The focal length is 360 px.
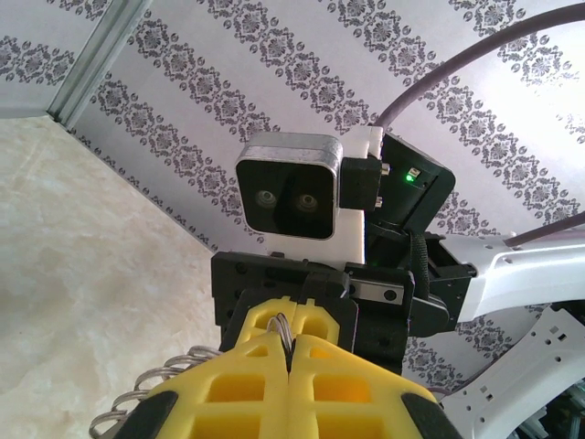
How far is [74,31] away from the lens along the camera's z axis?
22.60 inches

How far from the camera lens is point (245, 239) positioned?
0.740 m

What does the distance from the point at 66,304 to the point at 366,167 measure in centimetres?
35.6

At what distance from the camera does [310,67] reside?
0.632 meters

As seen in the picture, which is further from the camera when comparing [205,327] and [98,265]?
[205,327]

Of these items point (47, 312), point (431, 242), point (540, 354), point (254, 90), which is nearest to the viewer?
point (431, 242)

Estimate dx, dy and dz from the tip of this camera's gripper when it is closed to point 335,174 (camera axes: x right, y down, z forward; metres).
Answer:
(0.018, -0.053, 0.045)

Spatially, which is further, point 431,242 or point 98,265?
point 98,265

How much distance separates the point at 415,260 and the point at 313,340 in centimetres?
18.4

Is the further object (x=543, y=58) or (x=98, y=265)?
(x=543, y=58)

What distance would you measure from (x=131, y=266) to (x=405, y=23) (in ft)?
1.894

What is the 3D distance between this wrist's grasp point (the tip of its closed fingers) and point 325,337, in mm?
53

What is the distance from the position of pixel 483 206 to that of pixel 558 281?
423mm

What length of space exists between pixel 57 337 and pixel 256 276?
26.5cm

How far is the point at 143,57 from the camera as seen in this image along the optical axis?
649 millimetres

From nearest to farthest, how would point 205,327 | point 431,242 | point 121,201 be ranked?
point 431,242, point 205,327, point 121,201

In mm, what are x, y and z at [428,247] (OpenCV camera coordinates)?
(121, 21, 305)

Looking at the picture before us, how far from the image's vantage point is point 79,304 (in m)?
0.378

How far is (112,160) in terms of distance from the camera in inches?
28.05

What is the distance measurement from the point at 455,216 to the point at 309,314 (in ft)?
2.076

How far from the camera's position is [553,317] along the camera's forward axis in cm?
39.1

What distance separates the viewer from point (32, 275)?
0.364 m

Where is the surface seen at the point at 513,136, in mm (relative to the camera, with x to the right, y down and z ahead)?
(407, -154, 639)

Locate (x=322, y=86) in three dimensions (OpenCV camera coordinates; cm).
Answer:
(6.4, -24.2, 64.0)

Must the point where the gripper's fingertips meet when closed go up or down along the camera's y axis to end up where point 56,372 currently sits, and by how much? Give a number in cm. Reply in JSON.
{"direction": "down", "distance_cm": 9.7}

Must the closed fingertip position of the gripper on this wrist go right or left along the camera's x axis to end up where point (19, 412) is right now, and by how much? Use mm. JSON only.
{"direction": "left", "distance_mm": 204}

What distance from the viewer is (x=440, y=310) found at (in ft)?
0.831
